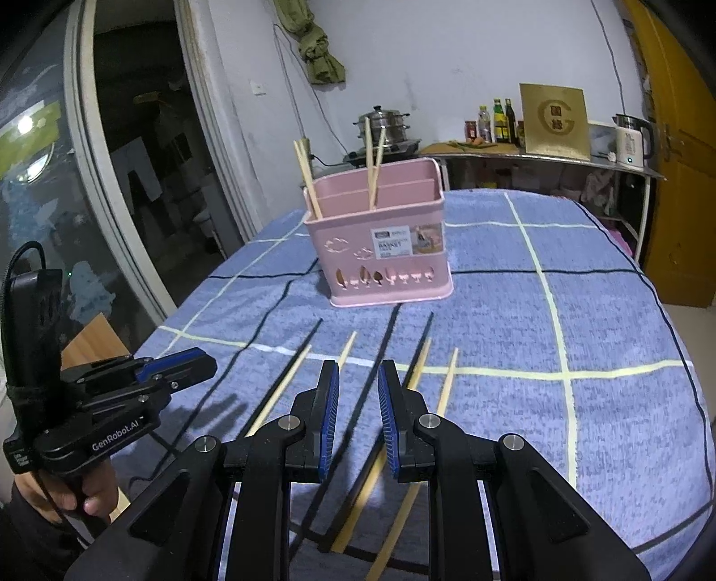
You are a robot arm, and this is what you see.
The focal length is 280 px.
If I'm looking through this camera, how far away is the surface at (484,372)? 201 mm
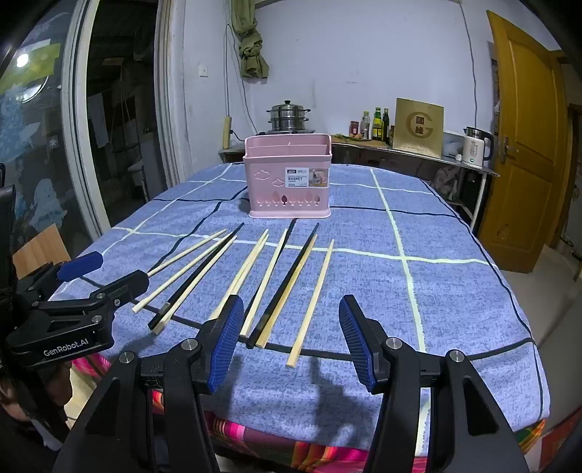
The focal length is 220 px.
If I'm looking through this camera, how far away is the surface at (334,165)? 661 mm
